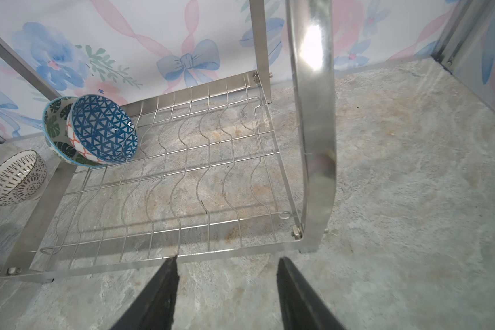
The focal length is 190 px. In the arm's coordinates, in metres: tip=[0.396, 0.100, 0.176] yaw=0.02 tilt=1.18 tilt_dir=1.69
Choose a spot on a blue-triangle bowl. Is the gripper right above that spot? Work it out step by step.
Blue-triangle bowl: pixel (100, 127)
Where the gripper would land: (260, 302)
Gap right in the image: about -0.260 m
Gap up in the image: about 0.253 m
Image right, in the arm's axes = (cos(yaw), sin(yaw)) = (cos(0.02), sin(0.02)) = (1.000, 0.020)
Image up, in the arm's axes = (-sin(yaw), cos(yaw)) = (-0.020, 1.000)
Move = gap right * image right + gap up * image up = -0.260 * (1.000, 0.020) + 0.253 * (-0.020, 1.000) = (-0.265, 0.248) m
Target = tip + move = (0.396, 0.100) + (-0.265, 0.248) = (0.131, 0.348) m
Distance to move = sqrt((-0.265)^2 + 0.248^2) = 0.363 m
Lined up (within 0.02 m)? 0.363 >= 0.02, so no
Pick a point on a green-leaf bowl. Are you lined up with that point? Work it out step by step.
Green-leaf bowl: pixel (55, 125)
Where the gripper would land: (260, 302)
Gap right in the image: about -0.276 m
Gap up in the image: about 0.209 m
Image right, in the arm's axes = (cos(yaw), sin(yaw)) = (cos(0.02), sin(0.02)) = (1.000, 0.020)
Image up, in the arm's axes = (-sin(yaw), cos(yaw)) = (-0.020, 1.000)
Move = gap right * image right + gap up * image up = -0.276 * (1.000, 0.020) + 0.209 * (-0.020, 1.000) = (-0.280, 0.203) m
Target = tip + move = (0.396, 0.100) + (-0.280, 0.203) = (0.116, 0.303) m
Distance to move = sqrt((-0.280)^2 + 0.203^2) = 0.346 m
Lined up (within 0.02 m)? 0.346 >= 0.02, so no
